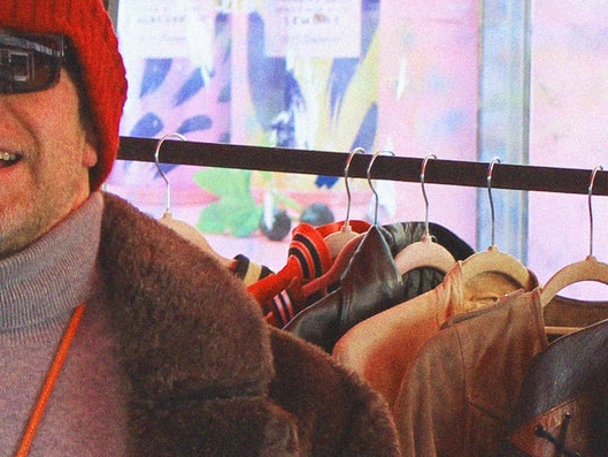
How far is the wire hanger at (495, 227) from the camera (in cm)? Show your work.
Edges: (512, 163), (523, 287)
Actual size ≈ 19.6 cm
Size in pixels = sqrt((523 - 512)^2 + (287 - 163)^2) = 124 px
Focal length ≈ 2240 px
Depth = focal length * actual size / size in pixels = 2240 * 19.6 / 124 = 354.1 cm
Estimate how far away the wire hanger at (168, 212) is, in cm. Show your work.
Edges: (176, 131), (218, 262)
Actual size ≈ 17.9 cm
Size in pixels = sqrt((218 - 176)^2 + (262 - 131)^2) = 138 px
Depth = focal length * actual size / size in pixels = 2240 * 17.9 / 138 = 290.6 cm
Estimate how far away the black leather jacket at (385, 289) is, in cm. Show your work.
Edges: (310, 342), (437, 225)
Actual size ≈ 26.8 cm
Size in pixels = sqrt((437 - 310)^2 + (342 - 225)^2) = 173 px
Depth = focal length * actual size / size in pixels = 2240 * 26.8 / 173 = 347.0 cm
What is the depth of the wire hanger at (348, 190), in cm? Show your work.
Edges: (348, 150), (348, 225)
Actual size ≈ 12.8 cm
Size in pixels = 225 - 150 = 75 px
Depth = focal length * actual size / size in pixels = 2240 * 12.8 / 75 = 382.3 cm
